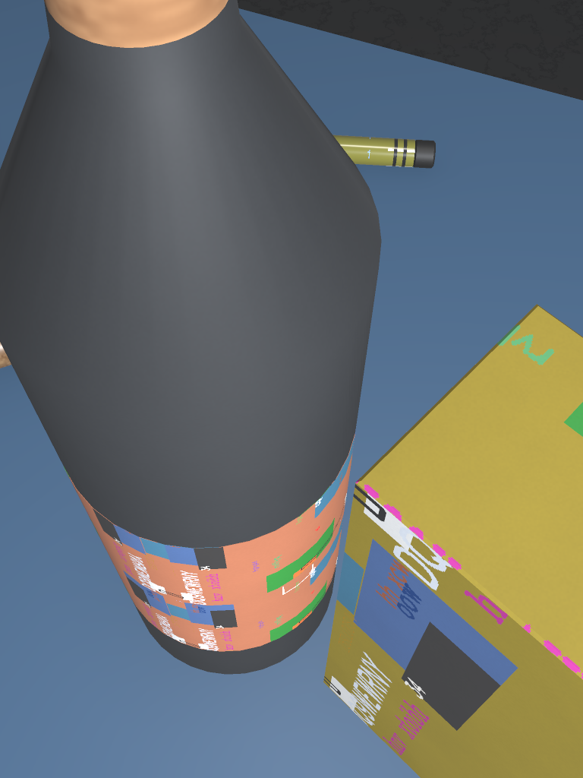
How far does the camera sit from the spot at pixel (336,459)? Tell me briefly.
Its depth is about 24.4 centimeters.
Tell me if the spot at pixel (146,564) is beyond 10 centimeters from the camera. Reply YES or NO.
YES
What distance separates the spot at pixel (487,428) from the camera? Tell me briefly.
Its depth is about 20.5 centimeters.
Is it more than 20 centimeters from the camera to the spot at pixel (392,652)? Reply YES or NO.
YES
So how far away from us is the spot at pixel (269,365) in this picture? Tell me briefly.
Roughly 17.8 centimeters from the viewpoint.
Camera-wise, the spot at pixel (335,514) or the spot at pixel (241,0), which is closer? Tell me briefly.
The spot at pixel (335,514), I think.
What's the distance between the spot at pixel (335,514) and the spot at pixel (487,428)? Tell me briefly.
It comes to 9.2 centimeters.
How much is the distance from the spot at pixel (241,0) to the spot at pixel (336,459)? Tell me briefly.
152.6 centimeters
